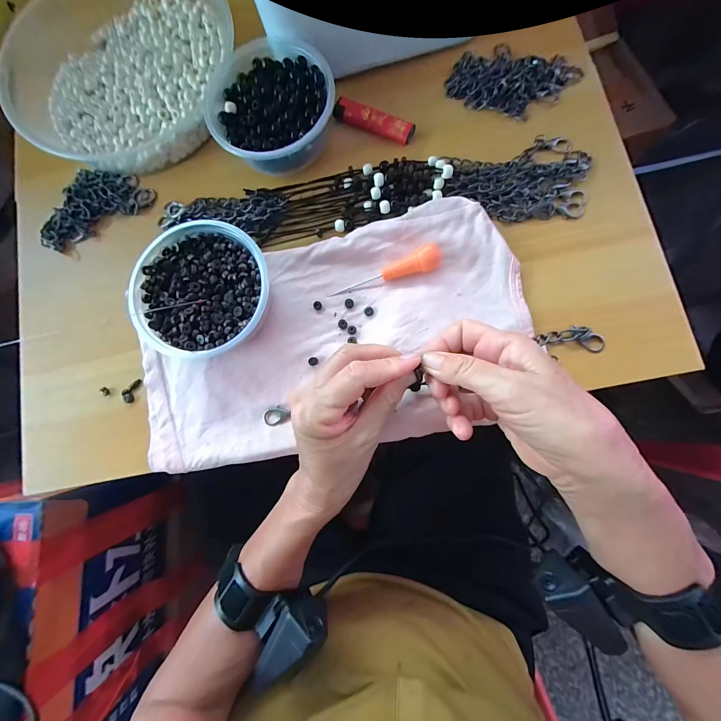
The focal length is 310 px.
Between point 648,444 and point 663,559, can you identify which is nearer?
point 663,559

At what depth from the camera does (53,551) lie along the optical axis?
0.333 meters

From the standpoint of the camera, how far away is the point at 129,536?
0.433m

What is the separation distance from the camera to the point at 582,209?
0.273m

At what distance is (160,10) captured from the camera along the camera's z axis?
31.8 centimetres

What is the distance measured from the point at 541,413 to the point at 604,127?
296mm

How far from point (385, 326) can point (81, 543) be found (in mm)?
436

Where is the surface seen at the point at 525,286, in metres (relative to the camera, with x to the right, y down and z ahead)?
(0.143, -0.065, 0.268)

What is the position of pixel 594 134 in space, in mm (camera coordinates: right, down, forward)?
(212, -205, 280)

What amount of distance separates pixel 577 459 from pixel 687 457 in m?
0.544

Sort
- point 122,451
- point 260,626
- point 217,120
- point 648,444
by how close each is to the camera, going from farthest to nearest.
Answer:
1. point 648,444
2. point 122,451
3. point 217,120
4. point 260,626

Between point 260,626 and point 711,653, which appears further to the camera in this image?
point 260,626

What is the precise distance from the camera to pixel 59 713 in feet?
1.070

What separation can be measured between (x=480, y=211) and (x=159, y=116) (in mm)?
317

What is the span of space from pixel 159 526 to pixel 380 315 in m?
0.507

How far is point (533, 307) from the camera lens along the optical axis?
265mm

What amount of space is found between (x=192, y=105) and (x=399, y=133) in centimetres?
19.4

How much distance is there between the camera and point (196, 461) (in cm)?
26.7

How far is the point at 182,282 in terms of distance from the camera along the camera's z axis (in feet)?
0.833

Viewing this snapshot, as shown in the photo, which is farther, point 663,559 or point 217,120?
point 217,120

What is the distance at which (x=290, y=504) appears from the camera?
0.238m

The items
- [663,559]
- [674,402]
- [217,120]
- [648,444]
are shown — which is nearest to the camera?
[663,559]

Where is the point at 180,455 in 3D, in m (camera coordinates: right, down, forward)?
(-0.156, 0.082, 0.268)
